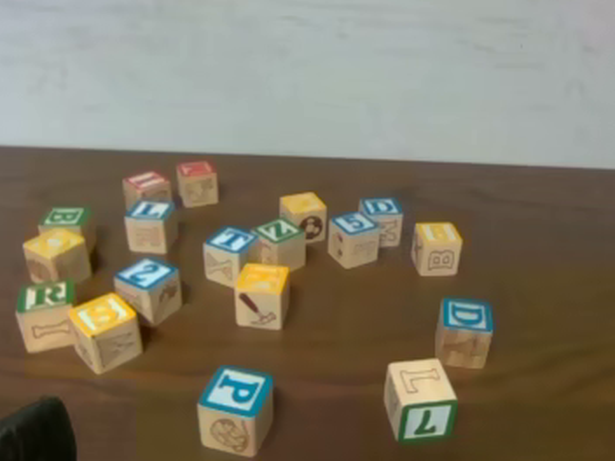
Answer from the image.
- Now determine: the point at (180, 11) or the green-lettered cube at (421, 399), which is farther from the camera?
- the point at (180, 11)
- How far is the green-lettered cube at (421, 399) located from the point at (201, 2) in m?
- about 0.438 m
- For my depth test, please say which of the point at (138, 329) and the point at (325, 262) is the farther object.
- the point at (325, 262)
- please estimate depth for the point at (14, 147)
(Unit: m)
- about 0.633 m
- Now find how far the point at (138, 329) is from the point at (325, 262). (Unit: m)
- about 0.157 m
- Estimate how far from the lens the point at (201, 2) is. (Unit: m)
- about 0.555 m
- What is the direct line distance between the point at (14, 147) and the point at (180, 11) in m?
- about 0.238 m
